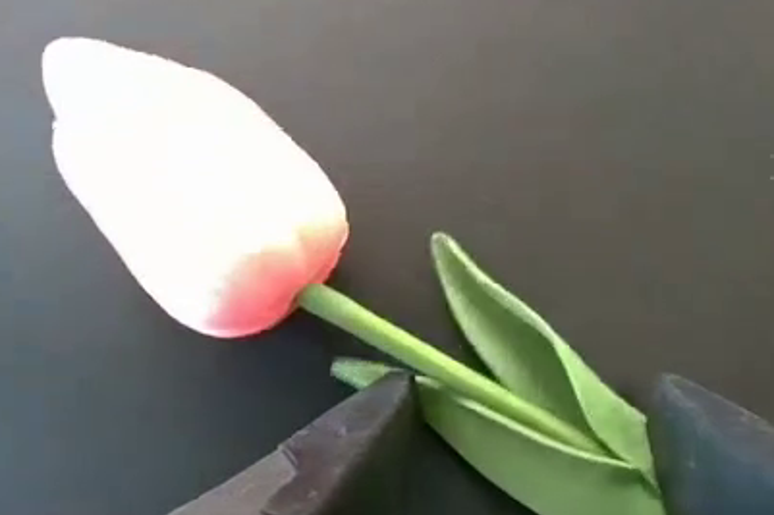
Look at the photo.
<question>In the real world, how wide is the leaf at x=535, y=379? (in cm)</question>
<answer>My estimate is 1.1 centimetres.</answer>
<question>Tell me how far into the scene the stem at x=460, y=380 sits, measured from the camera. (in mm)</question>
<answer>Its depth is about 98 millimetres.</answer>
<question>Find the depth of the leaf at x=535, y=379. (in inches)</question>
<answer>Estimated at 4.0 inches.</answer>
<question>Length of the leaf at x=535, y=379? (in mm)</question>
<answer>It measures roughly 49 millimetres.</answer>
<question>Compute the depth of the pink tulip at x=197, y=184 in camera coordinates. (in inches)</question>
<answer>Depth: 3.3 inches.</answer>
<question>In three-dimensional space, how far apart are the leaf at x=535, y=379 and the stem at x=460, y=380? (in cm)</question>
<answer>approx 1.3 centimetres</answer>
